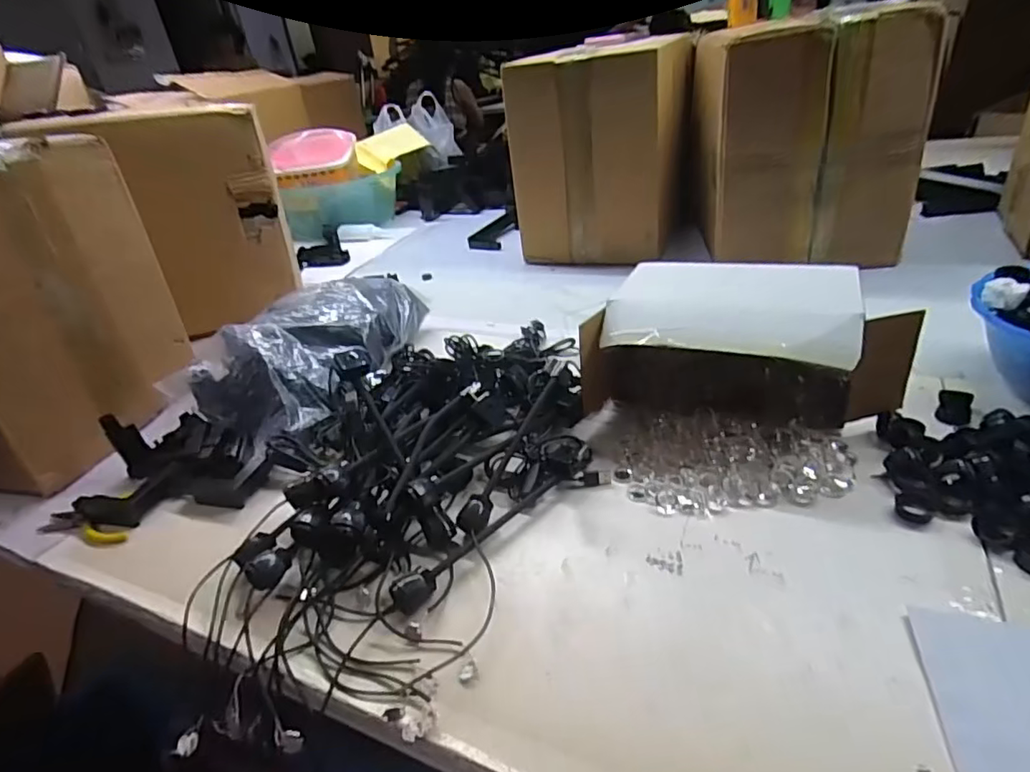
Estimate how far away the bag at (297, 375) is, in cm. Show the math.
Edge pixels: (214, 422), (392, 274)
True span: about 32.3 cm
Apparent span = sqrt((392 - 214)^2 + (422 - 274)^2) = 231 px
Focal length: about 570 px
Depth = focal length * true span / apparent span = 570 * 32.3 / 231 = 79.7 cm
